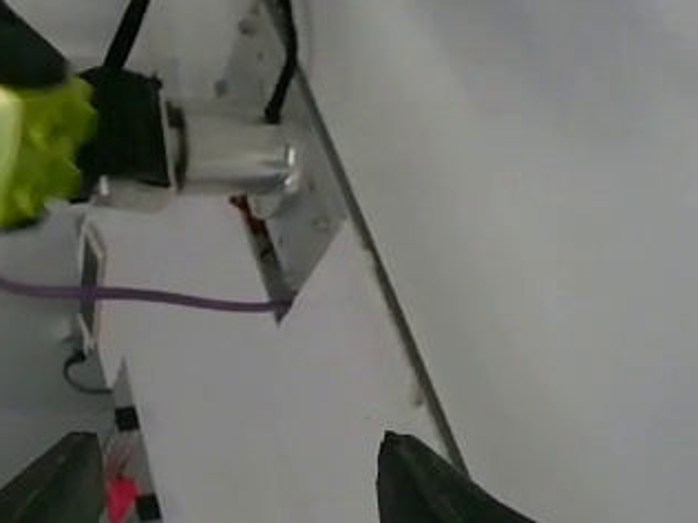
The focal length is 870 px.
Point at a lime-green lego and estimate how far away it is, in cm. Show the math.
Location: (5, 142)
Endpoints: (9, 226), (14, 90)
Apparent size = sqrt((14 - 9)**2 + (226 - 90)**2) = 136 px
Real size ~ 3.1 cm
Depth = focal length * real size / apparent size = 870 * 3.1 / 136 = 19.8 cm
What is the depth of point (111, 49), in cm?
55.0
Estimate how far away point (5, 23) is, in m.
0.204
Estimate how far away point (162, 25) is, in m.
0.792
